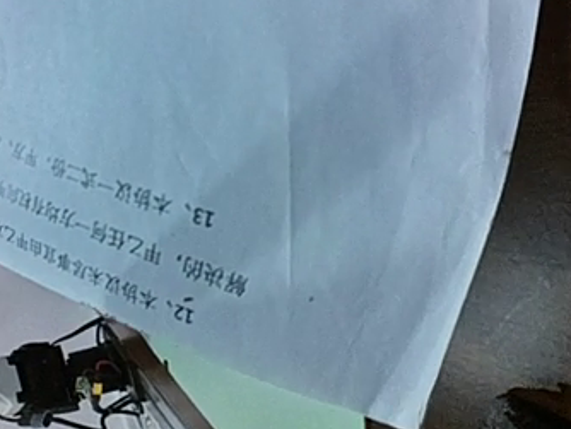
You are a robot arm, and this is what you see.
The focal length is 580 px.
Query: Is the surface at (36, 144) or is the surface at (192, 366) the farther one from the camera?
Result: The surface at (192, 366)
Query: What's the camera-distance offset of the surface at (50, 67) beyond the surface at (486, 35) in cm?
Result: 2.4 centimetres
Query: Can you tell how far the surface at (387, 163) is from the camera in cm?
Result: 8.0 centimetres
